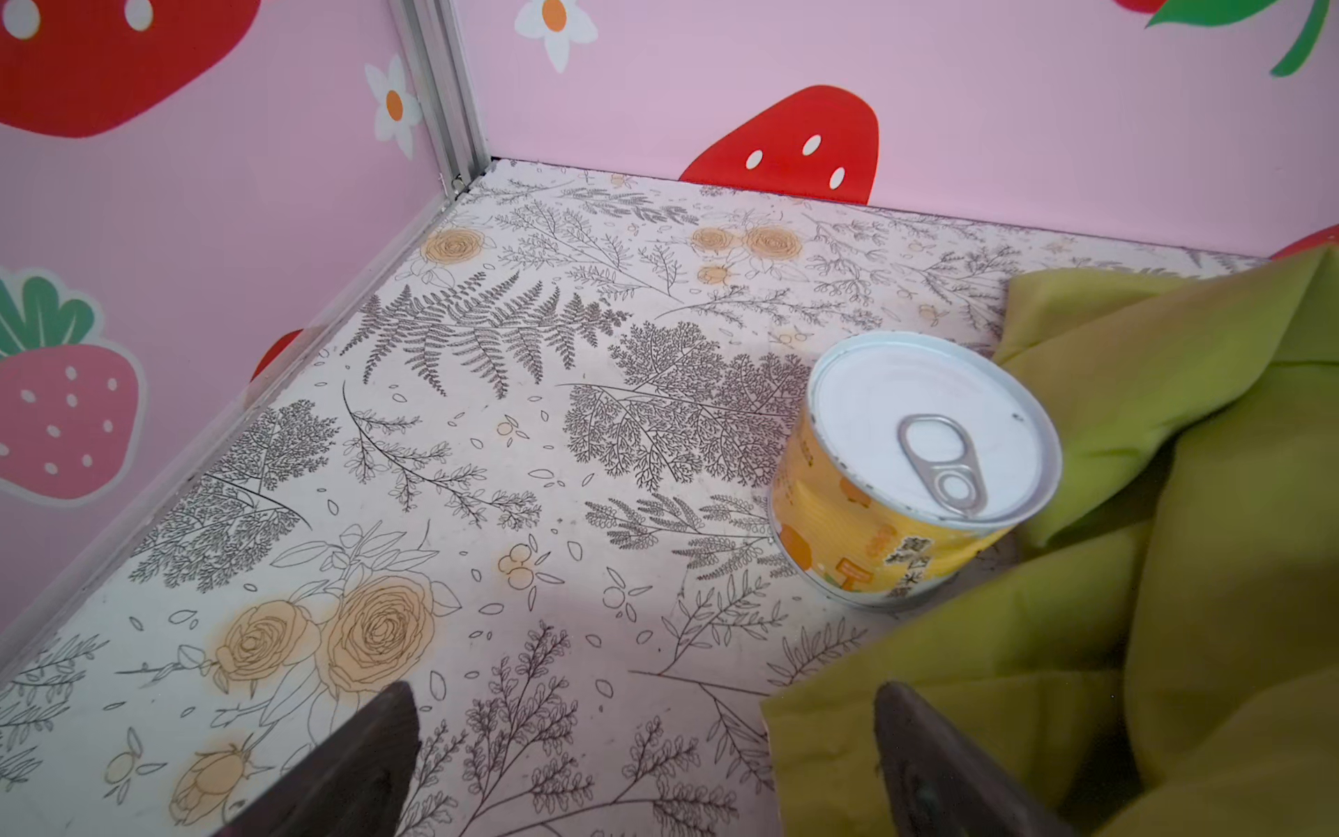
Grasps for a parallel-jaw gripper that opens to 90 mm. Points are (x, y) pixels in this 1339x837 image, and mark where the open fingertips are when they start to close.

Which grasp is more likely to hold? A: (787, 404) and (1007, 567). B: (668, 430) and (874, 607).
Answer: A

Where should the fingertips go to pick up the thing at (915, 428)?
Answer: [[782, 407], [1015, 557]]

